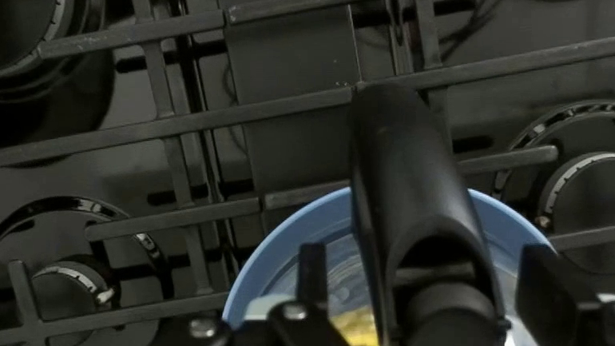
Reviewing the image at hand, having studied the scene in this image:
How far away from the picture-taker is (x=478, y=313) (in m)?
0.136

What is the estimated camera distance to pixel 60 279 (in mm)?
370

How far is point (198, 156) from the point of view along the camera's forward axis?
0.350 metres

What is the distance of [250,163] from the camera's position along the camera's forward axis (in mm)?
352

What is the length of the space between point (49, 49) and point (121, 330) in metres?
0.173

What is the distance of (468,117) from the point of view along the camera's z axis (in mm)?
371

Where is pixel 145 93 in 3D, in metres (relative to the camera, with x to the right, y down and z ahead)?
(-0.097, -0.047, 0.359)

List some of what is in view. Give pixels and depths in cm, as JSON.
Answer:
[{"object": "black handle", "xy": [416, 189], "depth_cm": 15.8}]

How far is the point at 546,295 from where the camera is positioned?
0.142m

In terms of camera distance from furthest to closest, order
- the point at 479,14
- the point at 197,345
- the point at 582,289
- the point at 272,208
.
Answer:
1. the point at 479,14
2. the point at 272,208
3. the point at 582,289
4. the point at 197,345

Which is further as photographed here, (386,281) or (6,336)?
(6,336)

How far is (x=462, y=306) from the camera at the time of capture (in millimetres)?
136

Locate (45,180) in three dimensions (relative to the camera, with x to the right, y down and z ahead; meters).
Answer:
(-0.164, 0.005, 0.372)

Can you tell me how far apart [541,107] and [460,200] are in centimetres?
24.4

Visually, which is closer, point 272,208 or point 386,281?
point 386,281

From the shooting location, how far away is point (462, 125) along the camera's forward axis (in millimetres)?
371

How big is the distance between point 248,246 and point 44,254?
0.450 ft

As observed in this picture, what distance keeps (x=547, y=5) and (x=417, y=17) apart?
97mm
